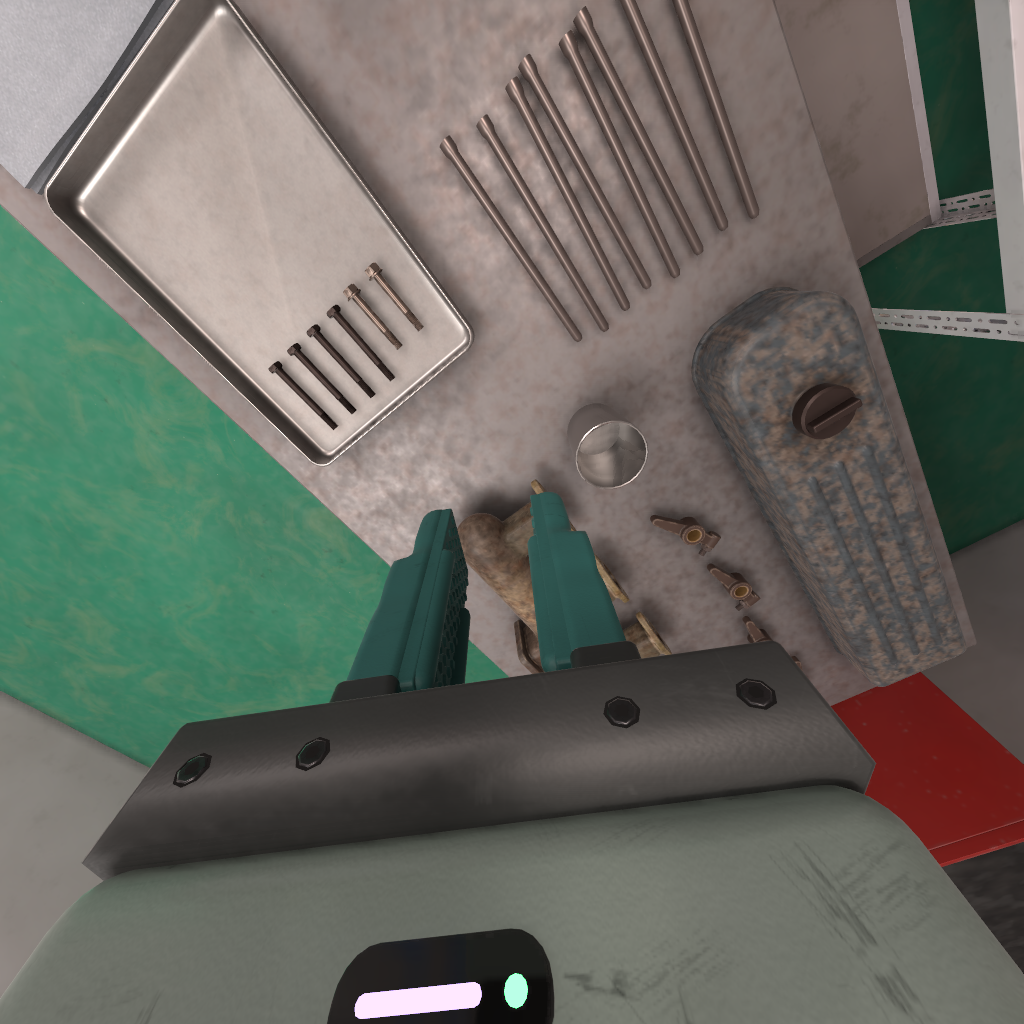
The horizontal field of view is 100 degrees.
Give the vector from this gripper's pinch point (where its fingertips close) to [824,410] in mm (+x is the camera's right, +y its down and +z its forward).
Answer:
(280, -98, 219)

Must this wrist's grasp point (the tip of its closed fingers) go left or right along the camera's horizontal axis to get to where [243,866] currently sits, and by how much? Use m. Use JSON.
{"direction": "left", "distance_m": 0.025}

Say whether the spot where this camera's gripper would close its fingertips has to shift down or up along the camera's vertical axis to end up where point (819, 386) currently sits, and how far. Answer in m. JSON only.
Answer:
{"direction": "up", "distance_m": 0.119}

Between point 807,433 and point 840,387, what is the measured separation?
43mm

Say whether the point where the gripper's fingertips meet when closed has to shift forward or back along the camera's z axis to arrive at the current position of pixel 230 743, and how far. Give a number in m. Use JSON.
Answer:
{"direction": "back", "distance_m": 0.090}

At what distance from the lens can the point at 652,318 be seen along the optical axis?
421 millimetres

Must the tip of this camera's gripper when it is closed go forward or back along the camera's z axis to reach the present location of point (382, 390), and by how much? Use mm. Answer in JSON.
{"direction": "forward", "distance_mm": 290}

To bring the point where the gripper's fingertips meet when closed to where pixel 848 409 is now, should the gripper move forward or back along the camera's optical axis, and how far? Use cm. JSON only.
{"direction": "forward", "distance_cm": 20.9}

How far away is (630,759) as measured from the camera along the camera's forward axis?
5.1cm

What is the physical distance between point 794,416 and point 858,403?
0.150ft

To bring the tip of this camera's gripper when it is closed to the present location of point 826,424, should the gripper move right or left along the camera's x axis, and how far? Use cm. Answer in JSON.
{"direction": "right", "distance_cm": 27.8}

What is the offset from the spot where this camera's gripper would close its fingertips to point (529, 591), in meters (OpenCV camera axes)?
(0.025, 0.084, 0.337)

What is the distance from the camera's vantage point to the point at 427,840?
0.048 metres

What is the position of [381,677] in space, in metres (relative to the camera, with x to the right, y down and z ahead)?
(-0.025, 0.031, 0.081)

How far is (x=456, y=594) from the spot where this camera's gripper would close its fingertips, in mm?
32

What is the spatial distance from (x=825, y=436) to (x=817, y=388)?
0.044 metres

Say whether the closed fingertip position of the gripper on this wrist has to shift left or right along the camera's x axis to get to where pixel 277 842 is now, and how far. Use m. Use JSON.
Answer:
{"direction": "left", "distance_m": 0.023}

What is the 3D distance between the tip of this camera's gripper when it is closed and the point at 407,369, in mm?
337

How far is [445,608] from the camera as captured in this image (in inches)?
4.08

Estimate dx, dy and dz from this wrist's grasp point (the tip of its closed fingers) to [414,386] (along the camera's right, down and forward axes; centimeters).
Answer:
(-9.6, -13.9, 28.8)
